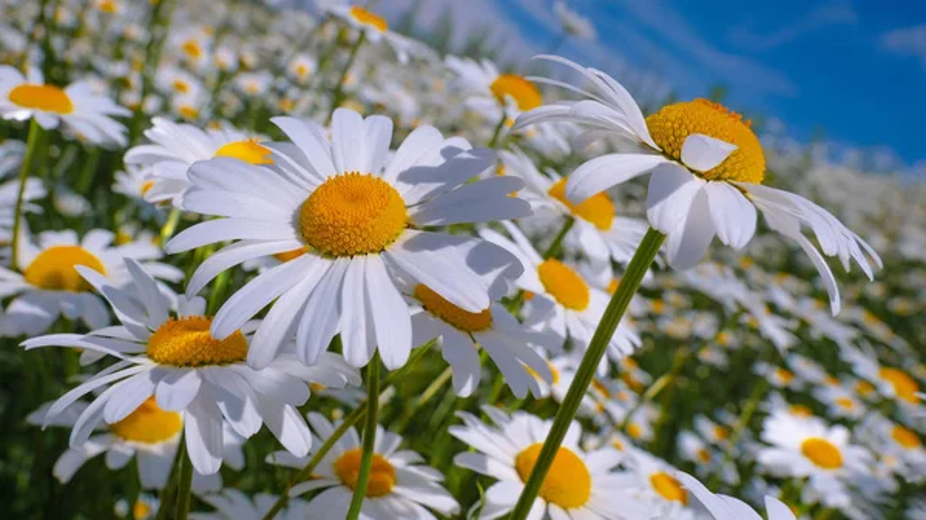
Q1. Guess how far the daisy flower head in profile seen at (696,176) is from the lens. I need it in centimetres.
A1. Around 14.9 centimetres.

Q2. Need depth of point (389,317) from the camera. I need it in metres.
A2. Around 0.139 metres.

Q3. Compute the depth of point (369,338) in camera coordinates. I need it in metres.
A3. Point (369,338) sits about 0.138 metres away.

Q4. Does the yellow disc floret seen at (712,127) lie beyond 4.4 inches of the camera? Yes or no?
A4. Yes

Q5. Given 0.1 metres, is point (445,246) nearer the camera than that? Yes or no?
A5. No

